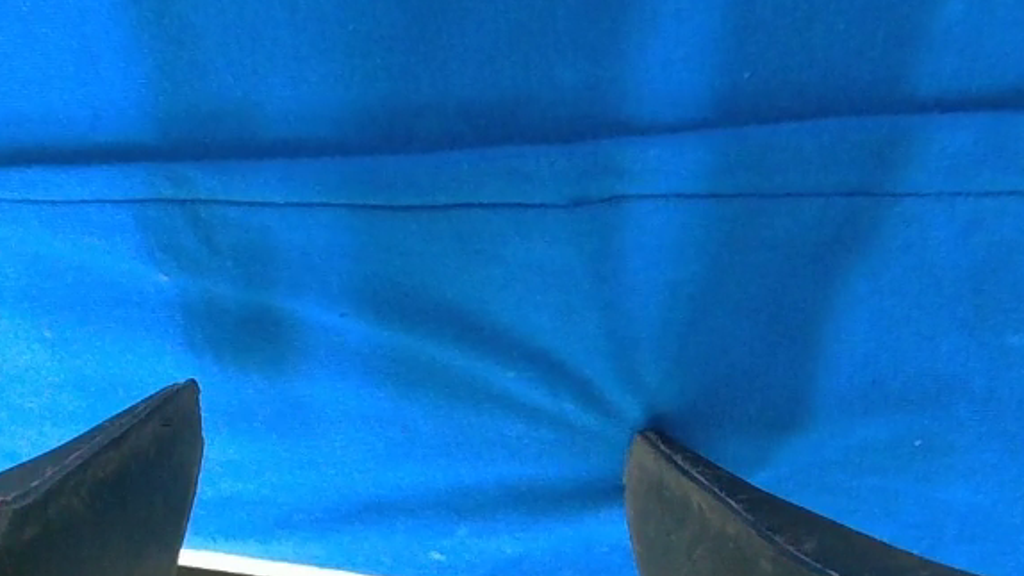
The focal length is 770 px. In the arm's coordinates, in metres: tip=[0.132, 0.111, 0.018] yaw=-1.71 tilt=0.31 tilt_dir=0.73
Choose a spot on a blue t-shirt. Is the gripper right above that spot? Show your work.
Blue t-shirt: pixel (523, 189)
Where the gripper would land: (413, 414)
Gap right in the picture ≈ 0.018 m
Gap up in the picture ≈ 0.051 m
Picture right, in the arm's axes = (cos(yaw), sin(yaw)) = (cos(-1.71), sin(-1.71)) = (-0.139, -0.990)
Picture up, in the arm's axes = (-sin(yaw), cos(yaw)) = (0.990, -0.139)
Move = gap right × picture right + gap up × picture up = 0.018 × (-0.139, -0.990) + 0.051 × (0.990, -0.139) = (0.048, -0.025) m
New position = tip + move = (0.132, 0.111) + (0.048, -0.025) = (0.180, 0.086) m
Distance to move = √(0.048² + (-0.025)²) = 0.054 m
Lined up (within 0.02 m)? 0.054 ≥ 0.02, so no
